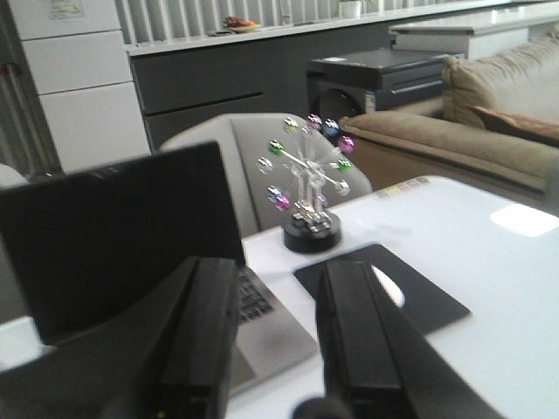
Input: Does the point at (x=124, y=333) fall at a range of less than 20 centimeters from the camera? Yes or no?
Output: yes
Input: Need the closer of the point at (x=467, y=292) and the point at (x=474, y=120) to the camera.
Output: The point at (x=467, y=292) is closer.
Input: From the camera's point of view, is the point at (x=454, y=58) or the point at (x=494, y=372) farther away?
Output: Farther: the point at (x=454, y=58)
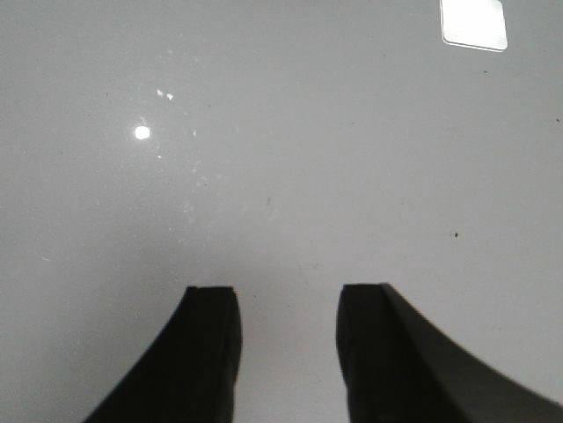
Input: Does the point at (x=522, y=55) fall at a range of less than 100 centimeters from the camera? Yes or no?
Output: yes
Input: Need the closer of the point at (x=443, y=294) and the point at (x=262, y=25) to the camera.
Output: The point at (x=443, y=294) is closer.
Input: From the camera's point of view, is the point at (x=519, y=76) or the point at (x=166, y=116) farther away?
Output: Farther: the point at (x=519, y=76)
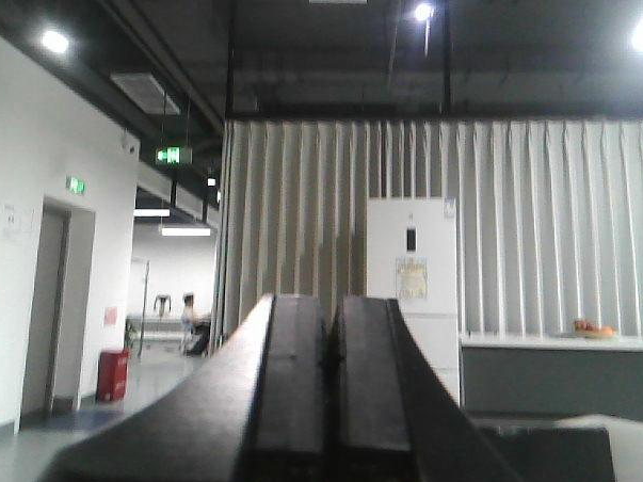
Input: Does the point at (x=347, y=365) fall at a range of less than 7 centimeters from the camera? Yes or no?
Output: no
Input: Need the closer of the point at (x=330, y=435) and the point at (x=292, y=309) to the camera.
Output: The point at (x=330, y=435) is closer.
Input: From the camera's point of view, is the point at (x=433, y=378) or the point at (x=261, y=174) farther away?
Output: Farther: the point at (x=261, y=174)
